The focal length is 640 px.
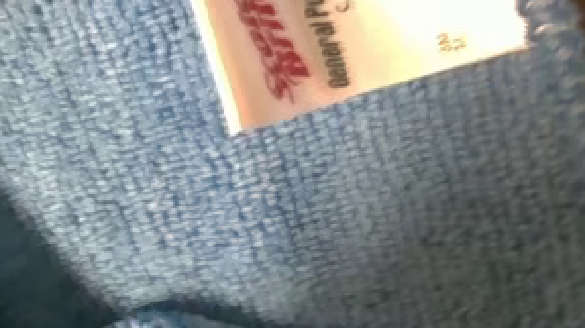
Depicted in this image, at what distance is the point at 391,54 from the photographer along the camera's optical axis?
0.074 metres

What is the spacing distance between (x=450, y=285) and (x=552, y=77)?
0.028 metres

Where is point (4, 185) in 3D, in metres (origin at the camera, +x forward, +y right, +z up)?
(0.086, -0.039, -0.003)

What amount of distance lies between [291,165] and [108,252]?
2.8 centimetres

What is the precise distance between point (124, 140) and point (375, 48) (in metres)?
0.034

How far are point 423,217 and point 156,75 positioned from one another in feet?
0.123

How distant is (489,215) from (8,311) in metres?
0.066

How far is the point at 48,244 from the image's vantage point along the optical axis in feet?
0.285

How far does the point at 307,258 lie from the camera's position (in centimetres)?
8.3

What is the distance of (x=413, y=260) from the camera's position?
0.268ft

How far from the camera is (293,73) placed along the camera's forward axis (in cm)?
7.2

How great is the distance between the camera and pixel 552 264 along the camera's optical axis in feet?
0.261

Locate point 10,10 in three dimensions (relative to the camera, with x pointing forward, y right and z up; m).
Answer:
(0.080, -0.035, 0.019)

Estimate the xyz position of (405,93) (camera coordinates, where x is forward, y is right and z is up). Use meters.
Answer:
(0.077, 0.013, 0.008)

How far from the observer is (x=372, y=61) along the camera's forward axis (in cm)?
7.5

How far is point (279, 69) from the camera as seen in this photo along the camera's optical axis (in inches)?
2.79

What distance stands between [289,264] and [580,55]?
0.139ft

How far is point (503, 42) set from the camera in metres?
0.073
